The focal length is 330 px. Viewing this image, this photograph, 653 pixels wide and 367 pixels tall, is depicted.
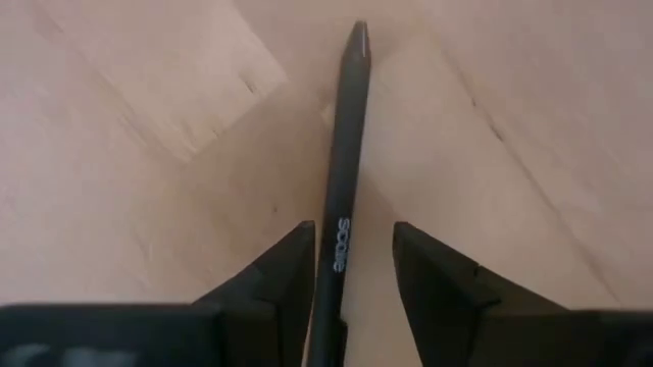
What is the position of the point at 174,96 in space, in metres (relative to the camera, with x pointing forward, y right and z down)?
(0.106, -0.049, -0.027)

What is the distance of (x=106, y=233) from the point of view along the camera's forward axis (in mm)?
110

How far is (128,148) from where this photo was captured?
107 millimetres

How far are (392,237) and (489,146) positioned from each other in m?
0.046

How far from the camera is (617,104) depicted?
0.373ft

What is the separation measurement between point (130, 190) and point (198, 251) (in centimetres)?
3.0

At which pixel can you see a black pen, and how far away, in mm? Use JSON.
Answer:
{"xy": [347, 133], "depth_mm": 103}

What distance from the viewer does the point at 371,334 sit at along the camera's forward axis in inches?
4.67

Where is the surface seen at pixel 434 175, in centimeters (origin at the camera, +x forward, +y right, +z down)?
(11.3, 3.7, -0.2)

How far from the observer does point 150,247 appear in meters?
0.111

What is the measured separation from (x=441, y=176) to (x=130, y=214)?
106 mm

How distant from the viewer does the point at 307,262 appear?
0.084 m

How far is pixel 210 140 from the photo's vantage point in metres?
0.108

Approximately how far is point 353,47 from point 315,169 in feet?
0.133

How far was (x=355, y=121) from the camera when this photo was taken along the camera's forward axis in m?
0.103
